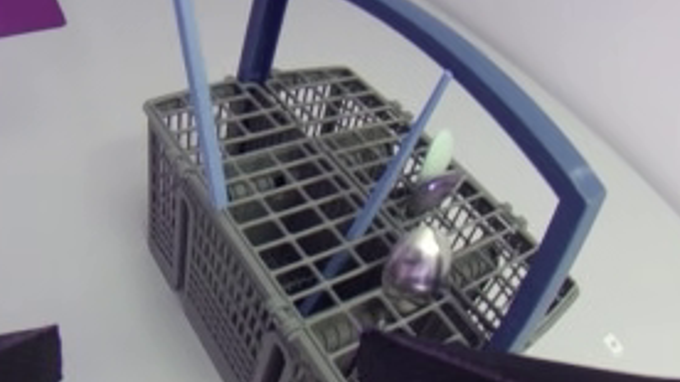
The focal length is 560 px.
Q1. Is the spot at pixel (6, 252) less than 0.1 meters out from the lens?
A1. no

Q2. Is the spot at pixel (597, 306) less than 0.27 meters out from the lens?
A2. no

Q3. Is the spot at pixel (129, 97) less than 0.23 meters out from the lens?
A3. no

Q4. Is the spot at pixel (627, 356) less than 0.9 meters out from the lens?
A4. yes

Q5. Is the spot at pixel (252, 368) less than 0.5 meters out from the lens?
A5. yes

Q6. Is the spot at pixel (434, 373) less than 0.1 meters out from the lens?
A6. yes

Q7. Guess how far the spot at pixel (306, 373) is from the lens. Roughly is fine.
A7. I'd say 0.22 meters.

